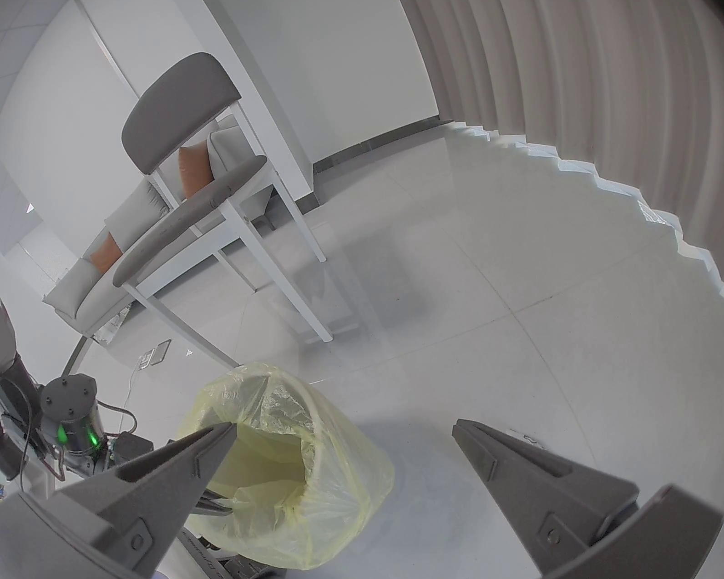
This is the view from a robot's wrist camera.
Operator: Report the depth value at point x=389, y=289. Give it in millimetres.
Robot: 668
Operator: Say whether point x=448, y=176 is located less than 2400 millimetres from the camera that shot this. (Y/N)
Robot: Y
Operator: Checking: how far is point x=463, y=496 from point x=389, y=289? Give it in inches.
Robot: 20.3
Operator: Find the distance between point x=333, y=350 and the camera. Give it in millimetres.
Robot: 589
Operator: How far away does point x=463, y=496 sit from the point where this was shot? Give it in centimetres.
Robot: 28.6
